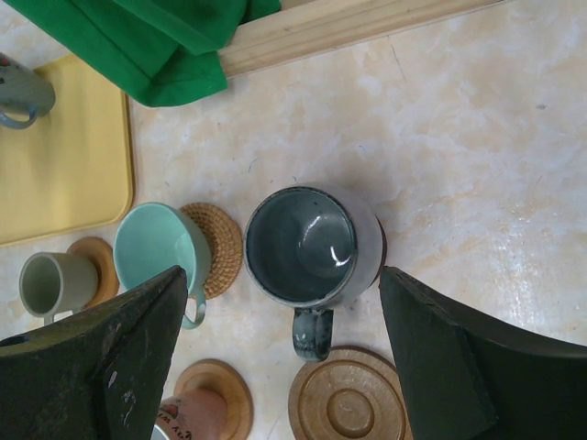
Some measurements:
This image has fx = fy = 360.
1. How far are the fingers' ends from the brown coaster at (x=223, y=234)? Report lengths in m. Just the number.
0.217
